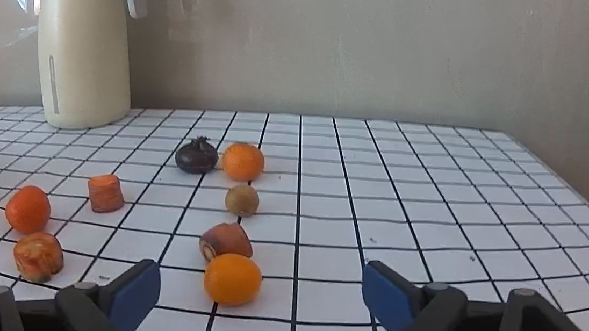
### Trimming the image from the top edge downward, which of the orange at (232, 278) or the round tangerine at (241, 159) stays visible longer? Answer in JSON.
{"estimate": "the orange"}

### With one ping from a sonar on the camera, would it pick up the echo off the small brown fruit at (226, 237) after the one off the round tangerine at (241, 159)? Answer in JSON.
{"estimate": "no"}

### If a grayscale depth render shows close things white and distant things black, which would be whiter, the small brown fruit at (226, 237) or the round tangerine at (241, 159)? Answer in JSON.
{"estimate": "the small brown fruit"}

